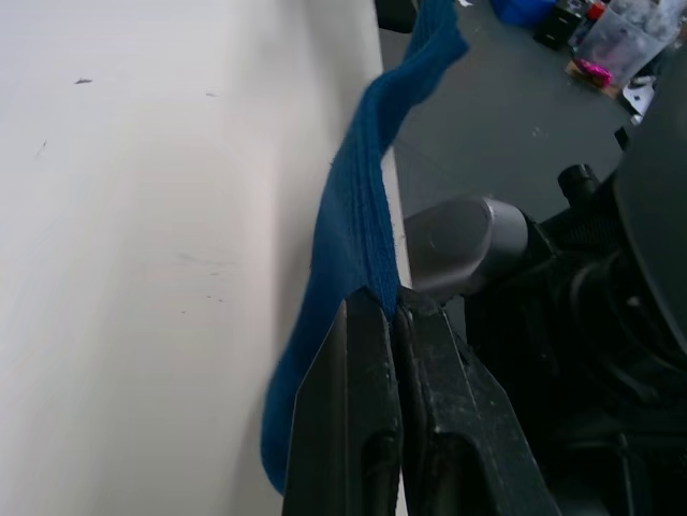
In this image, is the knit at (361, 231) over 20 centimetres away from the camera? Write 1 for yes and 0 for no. 0
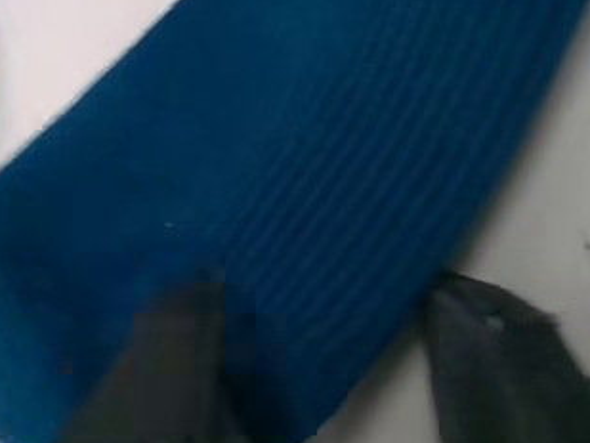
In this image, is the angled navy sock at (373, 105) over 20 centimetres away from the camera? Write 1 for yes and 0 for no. 0
